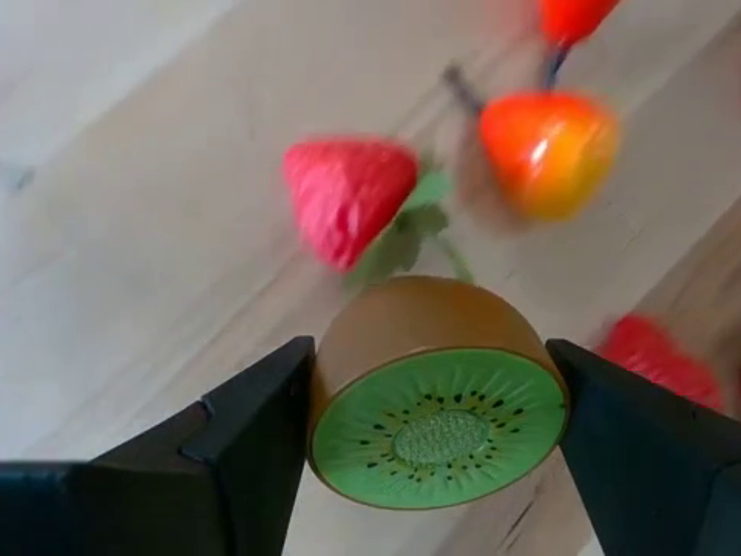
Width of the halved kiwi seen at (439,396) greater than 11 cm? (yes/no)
no
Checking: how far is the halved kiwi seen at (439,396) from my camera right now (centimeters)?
8.6
